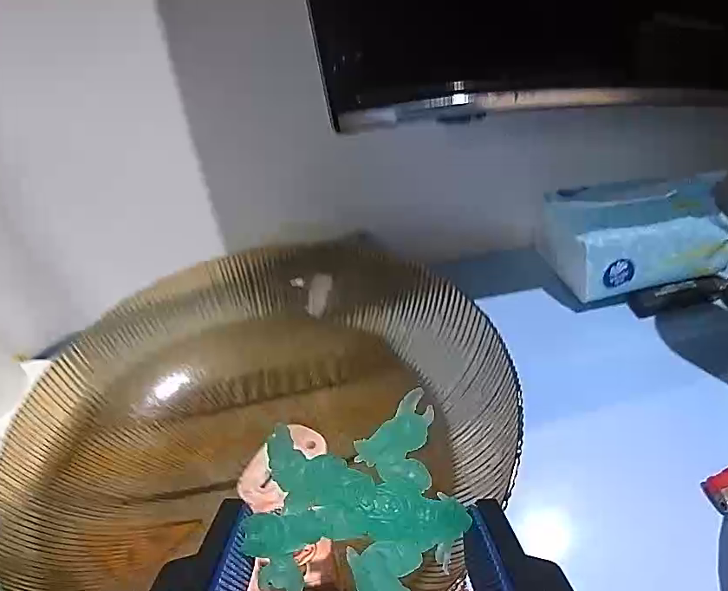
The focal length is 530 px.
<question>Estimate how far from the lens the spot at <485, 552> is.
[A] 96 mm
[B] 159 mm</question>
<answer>[A]</answer>
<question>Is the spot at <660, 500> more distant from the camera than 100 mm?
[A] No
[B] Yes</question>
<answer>[B]</answer>
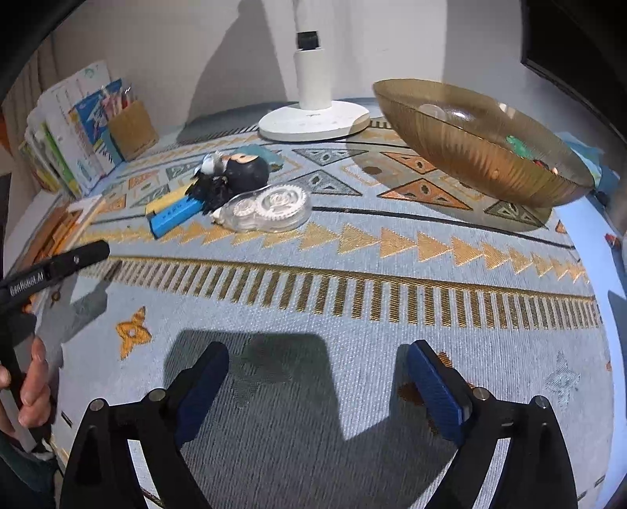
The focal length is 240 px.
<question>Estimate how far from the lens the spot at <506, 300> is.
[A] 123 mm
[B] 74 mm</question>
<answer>[A]</answer>
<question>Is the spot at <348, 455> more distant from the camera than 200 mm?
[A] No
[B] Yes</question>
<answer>[A]</answer>
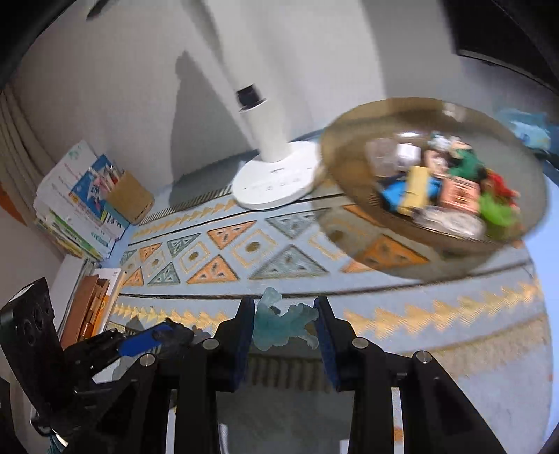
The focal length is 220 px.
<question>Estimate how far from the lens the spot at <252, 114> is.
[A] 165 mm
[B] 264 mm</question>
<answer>[B]</answer>
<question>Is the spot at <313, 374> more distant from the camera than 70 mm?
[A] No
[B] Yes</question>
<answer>[B]</answer>
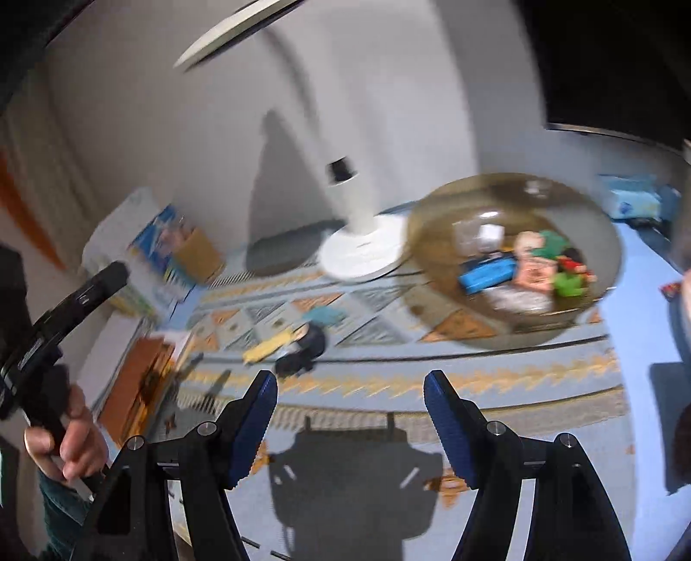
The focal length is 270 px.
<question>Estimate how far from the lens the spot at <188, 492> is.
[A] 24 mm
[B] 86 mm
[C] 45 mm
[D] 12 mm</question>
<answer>[C]</answer>
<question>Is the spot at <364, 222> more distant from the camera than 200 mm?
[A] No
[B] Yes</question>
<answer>[B]</answer>
